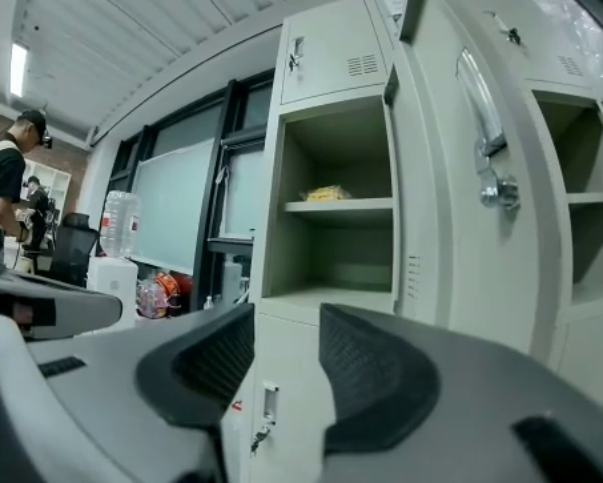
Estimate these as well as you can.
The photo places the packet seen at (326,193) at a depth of 43.7 centimeters.
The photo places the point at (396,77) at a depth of 25.5 centimeters.
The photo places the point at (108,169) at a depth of 223.7 centimeters.
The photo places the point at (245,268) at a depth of 146.5 centimeters.
